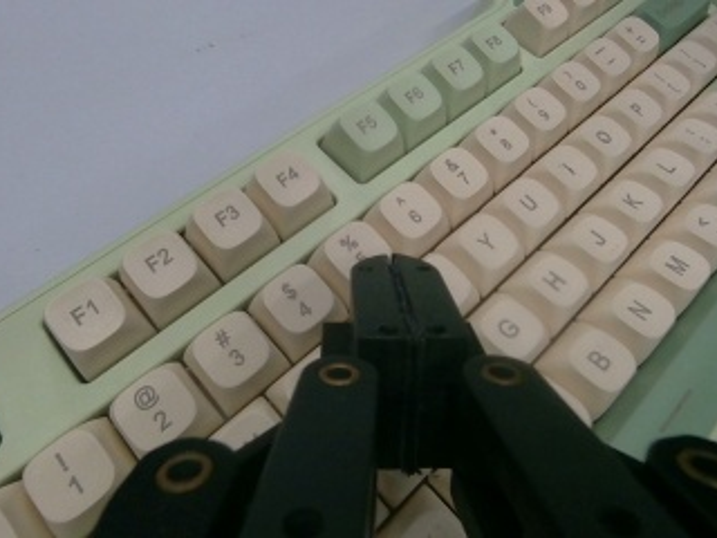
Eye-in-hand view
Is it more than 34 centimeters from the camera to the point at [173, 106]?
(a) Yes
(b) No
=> b
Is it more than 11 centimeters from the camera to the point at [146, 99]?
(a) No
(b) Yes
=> b
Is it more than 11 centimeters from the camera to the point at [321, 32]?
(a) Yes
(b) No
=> a
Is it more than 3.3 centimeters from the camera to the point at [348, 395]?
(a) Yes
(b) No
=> a
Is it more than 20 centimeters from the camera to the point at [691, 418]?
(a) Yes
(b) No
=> b
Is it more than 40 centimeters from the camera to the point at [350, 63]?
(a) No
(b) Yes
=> a
